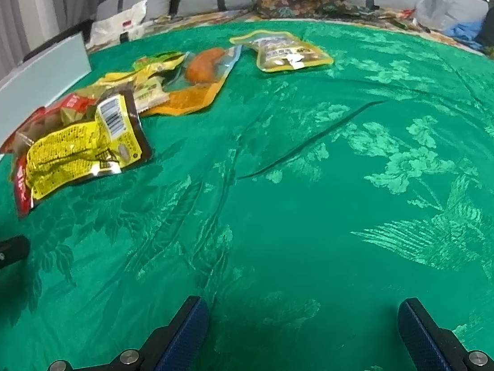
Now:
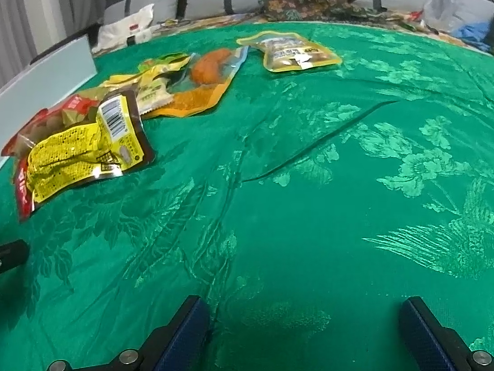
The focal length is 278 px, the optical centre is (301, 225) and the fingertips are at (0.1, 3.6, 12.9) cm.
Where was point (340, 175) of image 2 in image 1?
[329, 173]
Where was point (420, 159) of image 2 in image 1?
[406, 158]
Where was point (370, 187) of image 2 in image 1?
[357, 184]
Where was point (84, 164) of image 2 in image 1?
[83, 162]
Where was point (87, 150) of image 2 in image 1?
[86, 148]
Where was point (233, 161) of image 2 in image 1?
[227, 159]
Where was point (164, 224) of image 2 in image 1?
[163, 219]
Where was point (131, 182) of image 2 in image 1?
[130, 179]
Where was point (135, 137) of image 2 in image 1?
[133, 136]
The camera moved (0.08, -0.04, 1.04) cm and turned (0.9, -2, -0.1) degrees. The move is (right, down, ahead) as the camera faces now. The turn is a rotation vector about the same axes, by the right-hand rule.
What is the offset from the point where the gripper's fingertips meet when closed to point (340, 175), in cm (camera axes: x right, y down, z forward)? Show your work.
In image 1: (329, 173)
Lens distortion: small
Without the rotation = (329, 173) rotated by (-0.9, 2, 0.1) degrees = (339, 177)
Parallax in y = 177 − 175 = 2 px, too small to triangulate
Depth by eye ≈ 17.3 cm
Right of the camera = (x − centre x) × depth / focal length = (340 − 301) × 17.3 / 278 = 2.4 cm
Down from the camera = (y − centre y) × depth / focal length = (175 − 225) × 17.3 / 278 = -3.1 cm
Offset = (right, down, depth) − fingertips = (2.4, -3.1, 17.3) − (0.1, 3.6, 12.9) = (2.3, -6.7, 4.4) cm
Is that point where the fingertips would close? no
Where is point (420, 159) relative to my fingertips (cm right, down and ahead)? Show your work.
In image 1: (406, 158)
Lens distortion: too large to triangulate
Depth by eye ≈ 18.3 cm
Right of the camera ≈ 8.6 cm
Down from the camera ≈ -4.7 cm
Offset = (right, down, depth) − fingertips = (8.6, -4.7, 18.3) − (0.1, 3.6, 12.9) = (8.5, -8.3, 5.4) cm
Is that point where the fingertips would close? no
